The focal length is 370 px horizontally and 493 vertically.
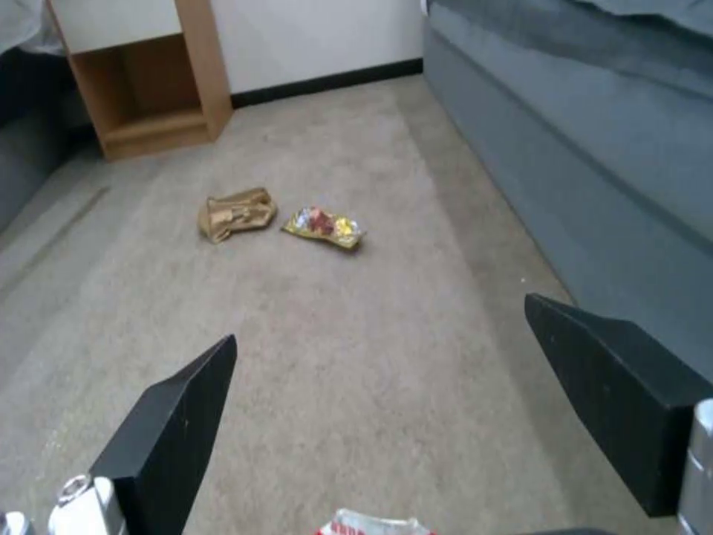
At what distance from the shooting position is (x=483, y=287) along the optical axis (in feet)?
1.91

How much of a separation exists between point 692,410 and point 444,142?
3.216ft

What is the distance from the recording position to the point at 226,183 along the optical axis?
100.9 cm

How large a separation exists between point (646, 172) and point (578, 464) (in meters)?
0.23

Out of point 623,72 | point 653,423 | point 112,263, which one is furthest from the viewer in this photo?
point 112,263

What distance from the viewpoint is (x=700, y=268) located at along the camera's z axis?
298mm

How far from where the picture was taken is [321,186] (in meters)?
0.92

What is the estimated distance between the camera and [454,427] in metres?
0.43

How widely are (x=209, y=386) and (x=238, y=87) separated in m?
1.58

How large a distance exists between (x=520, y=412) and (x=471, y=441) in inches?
2.65

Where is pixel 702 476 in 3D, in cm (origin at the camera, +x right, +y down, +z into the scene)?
(6.5, 3.0, 6.7)

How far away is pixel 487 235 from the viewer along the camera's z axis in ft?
2.23

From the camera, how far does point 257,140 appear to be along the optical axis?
1.22 m

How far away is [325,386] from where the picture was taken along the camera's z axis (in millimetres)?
491

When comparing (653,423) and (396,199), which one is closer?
(653,423)

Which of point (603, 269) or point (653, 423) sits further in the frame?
point (603, 269)

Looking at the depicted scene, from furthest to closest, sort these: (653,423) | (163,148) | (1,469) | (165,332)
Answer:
(163,148) > (165,332) > (1,469) > (653,423)

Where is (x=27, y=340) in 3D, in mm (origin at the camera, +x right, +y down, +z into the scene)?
(-586, 105, 644)

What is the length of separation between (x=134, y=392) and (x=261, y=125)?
3.169 ft

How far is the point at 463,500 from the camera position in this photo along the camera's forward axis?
36.9 centimetres

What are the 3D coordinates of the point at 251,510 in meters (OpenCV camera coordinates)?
(-0.113, 0.200, 0.390)

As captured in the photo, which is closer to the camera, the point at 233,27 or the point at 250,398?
the point at 250,398

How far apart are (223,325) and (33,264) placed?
581mm
